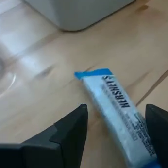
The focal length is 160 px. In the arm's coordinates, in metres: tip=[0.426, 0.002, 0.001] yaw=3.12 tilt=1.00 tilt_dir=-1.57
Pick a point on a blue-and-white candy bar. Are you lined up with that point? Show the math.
Blue-and-white candy bar: at (111, 98)
Where the gripper would land, going straight down: (117, 110)
Error right in the picture ~ -0.004 m
Error up in the picture ~ 0.009 m
Picture right, in the arm's axes = (cos(yaw), sin(yaw)) = (cos(3.12), sin(3.12)) = (-1.000, 0.022)
Picture up, in the arm's axes = (-sin(yaw), cos(yaw)) = (-0.022, -1.000)
Move = error right * picture right + error up * picture up = -0.004 * (-1.000, 0.022) + 0.009 * (-0.022, -1.000) = (0.004, -0.009) m
Target = tip + move = (0.426, 0.002) + (0.004, -0.009) = (0.430, -0.007) m
Distance to move = sqrt(0.004**2 + (-0.009)**2) = 0.010 m
Lined up (within 0.02 m)? 0.010 < 0.02, so yes
